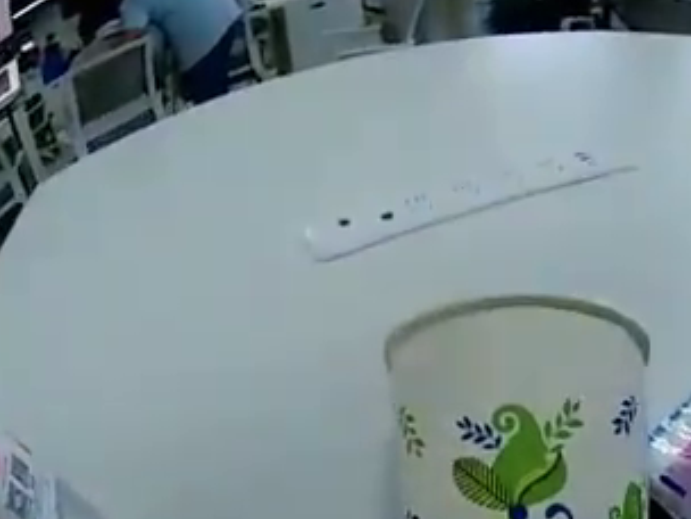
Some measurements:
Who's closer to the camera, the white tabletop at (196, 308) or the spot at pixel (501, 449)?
The spot at pixel (501, 449).
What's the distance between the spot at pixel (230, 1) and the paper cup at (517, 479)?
259.5 cm.
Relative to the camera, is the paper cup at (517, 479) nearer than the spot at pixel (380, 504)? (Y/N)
Y.
